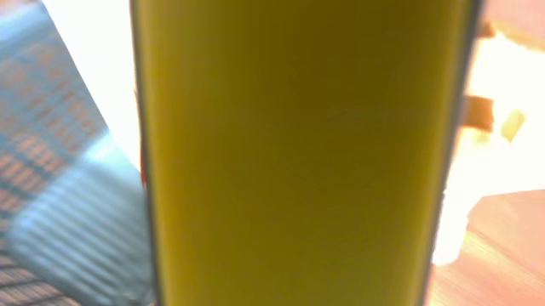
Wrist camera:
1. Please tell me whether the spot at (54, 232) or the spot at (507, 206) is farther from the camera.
The spot at (507, 206).
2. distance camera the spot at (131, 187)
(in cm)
50.9 centimetres.
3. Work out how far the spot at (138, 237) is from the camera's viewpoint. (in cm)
47.5 centimetres.
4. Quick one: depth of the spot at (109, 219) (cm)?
47.6 centimetres.
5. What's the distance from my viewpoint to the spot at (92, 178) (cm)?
49.9 centimetres.
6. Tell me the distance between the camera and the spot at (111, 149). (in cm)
53.1 centimetres.
